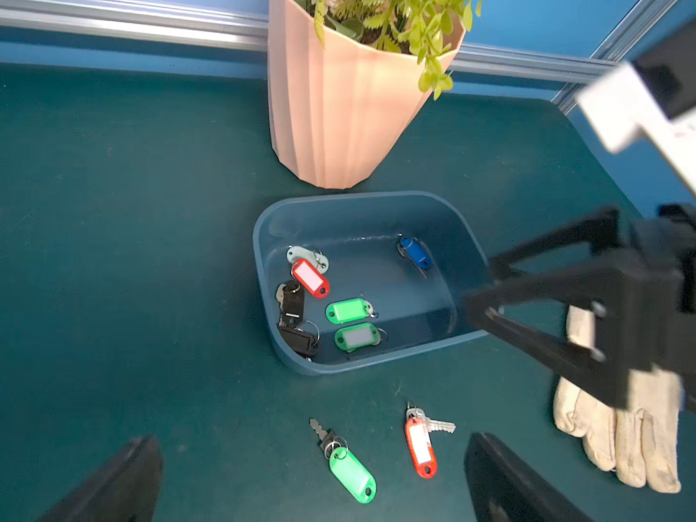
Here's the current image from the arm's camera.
1. The flower pot located at column 336, row 107 within 40 centimetres of the fingers' ends? (yes/no)
yes
2. Up or down, going by the wrist camera, to point the end effector at the green-tagged key located at column 349, row 473?
Looks like down.
3. Is the red-tagged key located at column 420, row 447 on the left or right of the gripper as seen in the photo?
The red-tagged key located at column 420, row 447? right.
4. How far is the green-tagged key located at column 349, row 473 laterally from where the fingertips are? (in centimeters) Round it.
Approximately 3 centimetres right.
5. Tell me how far into the scene the red-tagged key located at column 420, row 447 sits, measured from the camera. (in centimeters) Round it.
I'd say 30 centimetres.
6. Up-down offset from the TCP line to the red-tagged key located at column 420, row 447, per the wrist camera? (in centimeters) Round it.
It's 20 centimetres down.
7. Going 7 centimetres along the direction the fingers point: short of the green-tagged key located at column 349, row 473 still? (yes/no)
yes
